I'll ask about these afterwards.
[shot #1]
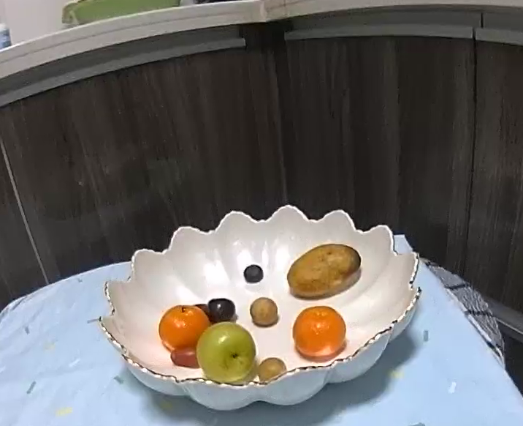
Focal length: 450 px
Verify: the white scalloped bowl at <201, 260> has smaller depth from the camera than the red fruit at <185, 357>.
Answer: no
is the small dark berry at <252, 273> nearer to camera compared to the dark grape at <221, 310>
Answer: no
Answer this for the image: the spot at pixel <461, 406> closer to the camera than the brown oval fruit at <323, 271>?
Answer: yes
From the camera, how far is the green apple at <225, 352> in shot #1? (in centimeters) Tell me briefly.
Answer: Estimated at 34 centimeters.
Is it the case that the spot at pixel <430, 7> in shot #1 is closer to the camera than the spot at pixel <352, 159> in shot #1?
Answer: yes
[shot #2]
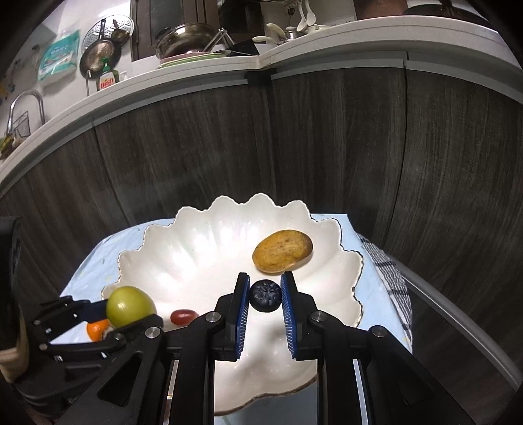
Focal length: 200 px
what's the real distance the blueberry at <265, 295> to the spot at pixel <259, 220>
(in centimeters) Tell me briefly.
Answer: Straight line: 20 centimeters.
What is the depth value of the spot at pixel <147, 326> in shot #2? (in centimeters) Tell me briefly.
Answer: Somewhere near 12 centimeters.
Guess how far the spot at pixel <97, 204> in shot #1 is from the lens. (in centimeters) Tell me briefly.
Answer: Close to 65 centimeters.
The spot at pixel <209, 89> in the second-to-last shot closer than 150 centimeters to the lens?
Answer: yes
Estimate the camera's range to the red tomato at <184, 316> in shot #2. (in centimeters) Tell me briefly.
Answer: About 19 centimeters.
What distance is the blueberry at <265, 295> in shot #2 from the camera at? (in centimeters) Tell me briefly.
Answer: Roughly 10 centimeters from the viewpoint.
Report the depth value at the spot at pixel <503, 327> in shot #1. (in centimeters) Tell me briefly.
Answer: Estimated at 48 centimeters.
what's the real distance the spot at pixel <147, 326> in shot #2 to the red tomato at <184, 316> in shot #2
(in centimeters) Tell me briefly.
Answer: Roughly 8 centimeters in a straight line.
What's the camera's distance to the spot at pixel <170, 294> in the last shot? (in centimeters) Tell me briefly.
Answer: Close to 24 centimeters.
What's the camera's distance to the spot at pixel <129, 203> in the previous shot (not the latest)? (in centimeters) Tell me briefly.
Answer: It's roughly 68 centimeters from the lens.
